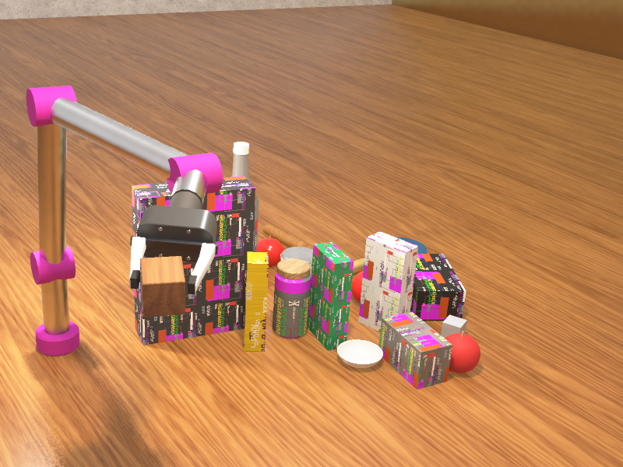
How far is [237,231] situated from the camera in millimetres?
1458

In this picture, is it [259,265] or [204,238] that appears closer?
[204,238]

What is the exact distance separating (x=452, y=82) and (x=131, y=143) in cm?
261.6

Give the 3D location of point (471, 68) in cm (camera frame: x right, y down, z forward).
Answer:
(74.7, -76.9, 386.3)

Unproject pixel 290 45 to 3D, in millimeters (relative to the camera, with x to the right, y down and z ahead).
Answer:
(-102, -934, 4109)

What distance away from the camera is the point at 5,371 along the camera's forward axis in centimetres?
137.0

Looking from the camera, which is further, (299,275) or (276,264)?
(276,264)

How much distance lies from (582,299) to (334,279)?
618mm

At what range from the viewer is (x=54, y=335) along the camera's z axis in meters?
1.416

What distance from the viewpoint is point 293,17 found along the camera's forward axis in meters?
4.912

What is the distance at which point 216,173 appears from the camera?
1121 millimetres

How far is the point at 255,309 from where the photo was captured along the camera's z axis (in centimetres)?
143.9

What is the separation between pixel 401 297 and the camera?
1513 millimetres

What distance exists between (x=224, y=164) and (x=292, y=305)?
3.240ft

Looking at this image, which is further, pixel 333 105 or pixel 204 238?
pixel 333 105

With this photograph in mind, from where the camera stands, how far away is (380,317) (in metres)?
1.554

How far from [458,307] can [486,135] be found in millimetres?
1368
